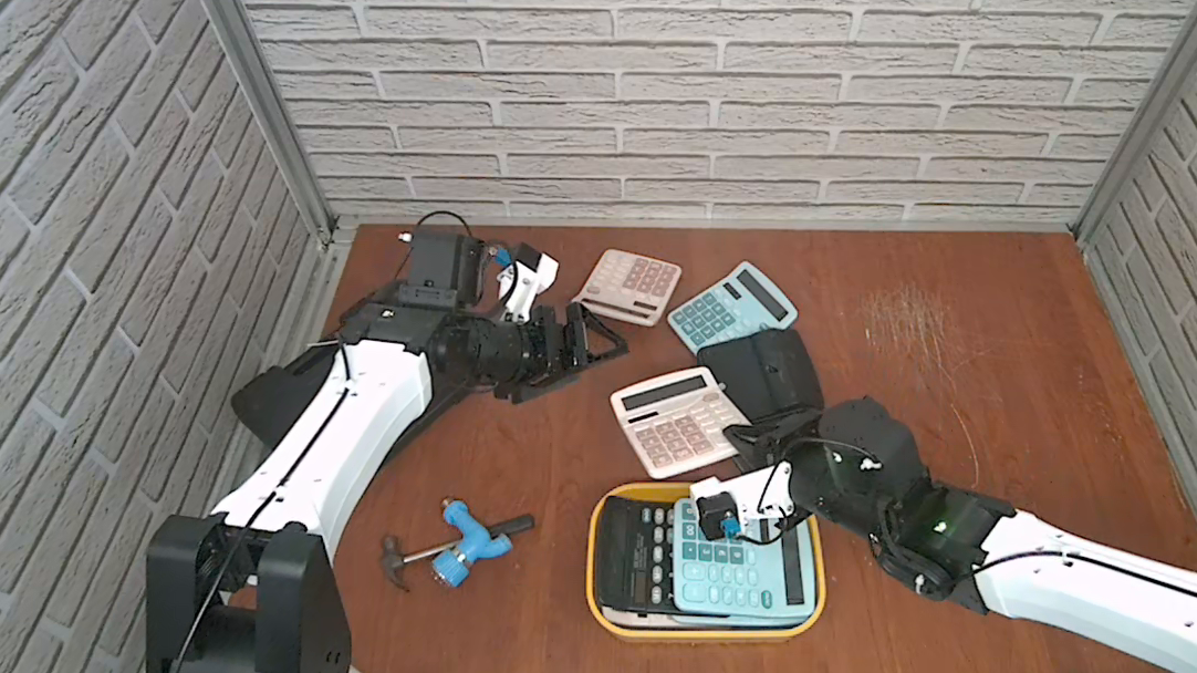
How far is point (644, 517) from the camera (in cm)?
87.1
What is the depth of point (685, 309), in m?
1.11
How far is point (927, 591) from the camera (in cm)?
59.7
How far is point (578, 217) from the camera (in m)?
1.26
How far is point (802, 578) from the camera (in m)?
0.83
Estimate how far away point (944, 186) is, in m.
1.22
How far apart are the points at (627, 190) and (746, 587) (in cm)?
63.2
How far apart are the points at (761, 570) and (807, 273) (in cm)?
47.5
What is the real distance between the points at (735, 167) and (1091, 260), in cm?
59.3
